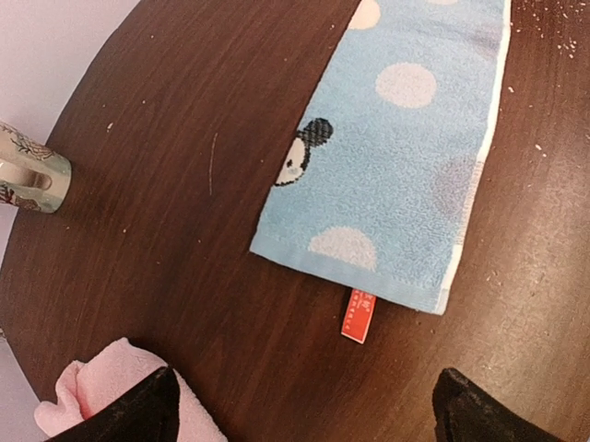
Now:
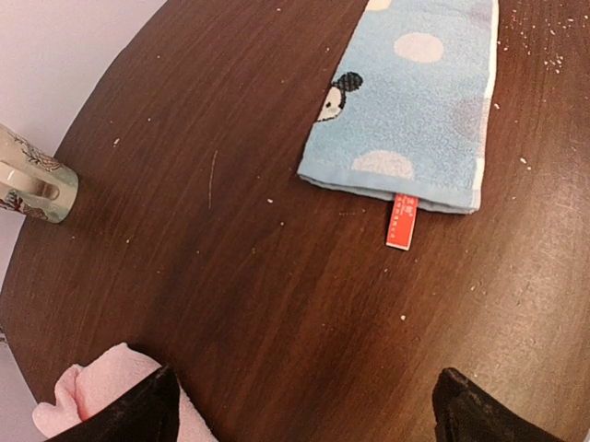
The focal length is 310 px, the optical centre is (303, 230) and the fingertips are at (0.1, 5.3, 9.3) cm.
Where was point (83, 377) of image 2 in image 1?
[84, 374]
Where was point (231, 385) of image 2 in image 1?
[239, 380]
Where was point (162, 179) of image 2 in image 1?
[160, 163]
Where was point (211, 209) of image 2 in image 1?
[212, 195]
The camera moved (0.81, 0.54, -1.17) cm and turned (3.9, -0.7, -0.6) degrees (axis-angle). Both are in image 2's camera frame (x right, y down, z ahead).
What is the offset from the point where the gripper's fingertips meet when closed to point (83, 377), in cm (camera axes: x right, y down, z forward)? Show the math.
In image 1: (84, 374)
Lens distortion: too large to triangulate
Estimated depth ≈ 22.0 cm
Right of the camera ≈ -20.7 cm
Down from the camera ≈ 13.8 cm
Offset = (right, down, depth) − fingertips = (-20.7, 13.8, 22.0) − (0.1, 5.3, 9.3) = (-20.8, 8.5, 12.7) cm
Between the fingers? no
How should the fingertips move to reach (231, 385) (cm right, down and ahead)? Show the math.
In image 1: (239, 380)
Lens distortion: too large to triangulate
Estimated depth ≈ 20.1 cm
Right of the camera ≈ -5.1 cm
Down from the camera ≈ 11.2 cm
Offset = (right, down, depth) − fingertips = (-5.1, 11.2, 20.1) − (0.1, 5.3, 9.3) = (-5.2, 5.9, 10.8) cm
Between the fingers? no
